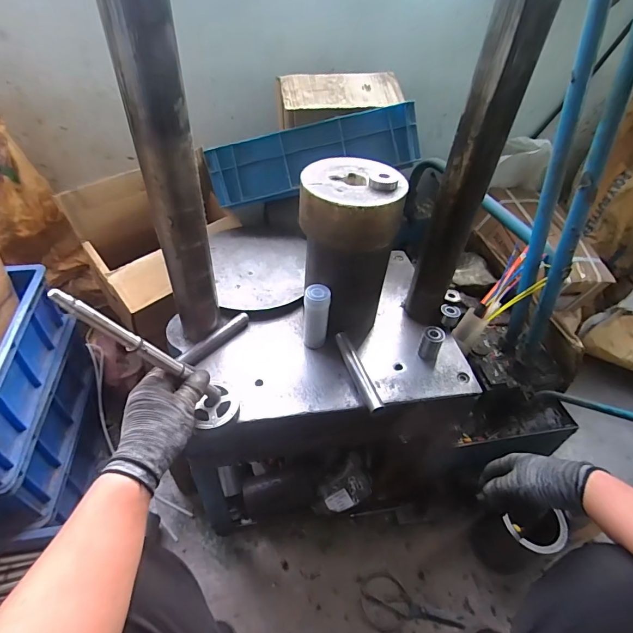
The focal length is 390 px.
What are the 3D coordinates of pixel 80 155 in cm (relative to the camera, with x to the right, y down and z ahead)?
(-63.0, -43.0, 104.0)

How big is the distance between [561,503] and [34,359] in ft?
2.963

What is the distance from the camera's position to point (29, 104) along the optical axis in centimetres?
90.0

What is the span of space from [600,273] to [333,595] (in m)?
1.049

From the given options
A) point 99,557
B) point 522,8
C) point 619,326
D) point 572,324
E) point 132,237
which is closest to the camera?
point 99,557

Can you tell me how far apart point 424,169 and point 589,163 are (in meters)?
0.484

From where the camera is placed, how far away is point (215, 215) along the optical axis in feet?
3.386

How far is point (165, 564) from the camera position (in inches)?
16.78

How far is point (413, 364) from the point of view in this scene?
643mm

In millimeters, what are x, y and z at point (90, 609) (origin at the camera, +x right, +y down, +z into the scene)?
(-183, 237, 314)

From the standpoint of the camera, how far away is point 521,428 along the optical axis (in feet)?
2.589

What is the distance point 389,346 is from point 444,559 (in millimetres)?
527

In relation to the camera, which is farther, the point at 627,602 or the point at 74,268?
the point at 74,268

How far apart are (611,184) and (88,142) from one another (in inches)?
58.68

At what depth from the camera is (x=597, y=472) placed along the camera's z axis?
0.472m

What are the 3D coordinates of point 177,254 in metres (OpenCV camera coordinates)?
(-0.188, -0.084, 0.527)

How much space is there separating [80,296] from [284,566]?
2.640ft

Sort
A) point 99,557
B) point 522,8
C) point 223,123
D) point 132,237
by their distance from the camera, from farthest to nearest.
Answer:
point 223,123 > point 132,237 > point 522,8 > point 99,557

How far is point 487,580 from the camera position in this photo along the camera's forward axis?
82.3 centimetres

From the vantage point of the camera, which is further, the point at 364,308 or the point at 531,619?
the point at 364,308

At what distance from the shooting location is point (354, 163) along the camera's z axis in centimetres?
58.7

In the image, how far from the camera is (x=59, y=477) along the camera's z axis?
78.3 cm

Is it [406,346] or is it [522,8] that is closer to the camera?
[522,8]
